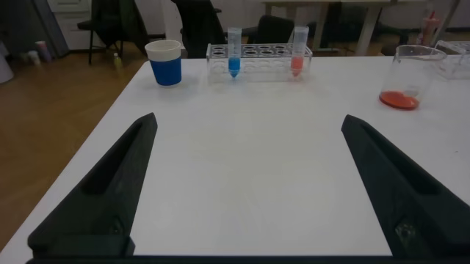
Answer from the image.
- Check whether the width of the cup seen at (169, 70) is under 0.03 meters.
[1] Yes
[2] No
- 2
